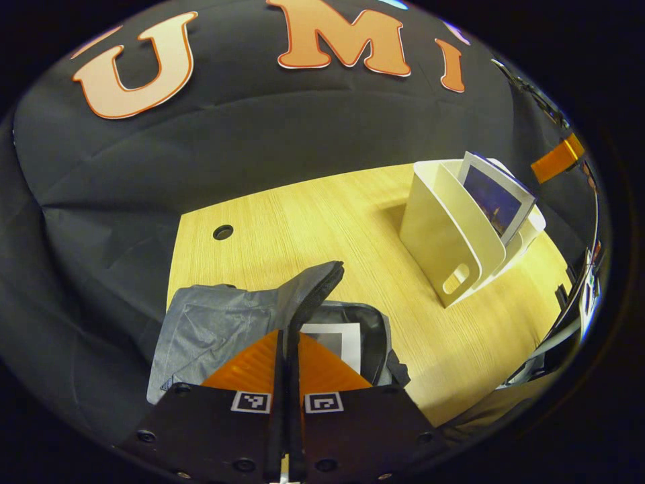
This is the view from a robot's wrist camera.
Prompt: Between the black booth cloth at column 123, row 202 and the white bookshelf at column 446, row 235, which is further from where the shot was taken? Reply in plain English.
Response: From the camera's viewpoint, the farther of the white bookshelf at column 446, row 235 and the black booth cloth at column 123, row 202 is the black booth cloth.

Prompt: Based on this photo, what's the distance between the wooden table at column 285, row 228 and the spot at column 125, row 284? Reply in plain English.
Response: Taking depth into account, the wooden table at column 285, row 228 and the spot at column 125, row 284 are 63.6 cm apart.

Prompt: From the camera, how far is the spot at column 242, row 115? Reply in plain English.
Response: The camera's distance to the spot at column 242, row 115 comes out to 40.2 cm.

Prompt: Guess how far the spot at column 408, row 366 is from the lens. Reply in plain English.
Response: The camera is separated from the spot at column 408, row 366 by 29.3 cm.

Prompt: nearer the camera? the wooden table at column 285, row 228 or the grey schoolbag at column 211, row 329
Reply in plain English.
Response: Of the wooden table at column 285, row 228 and the grey schoolbag at column 211, row 329, the shallower in depth is the grey schoolbag.

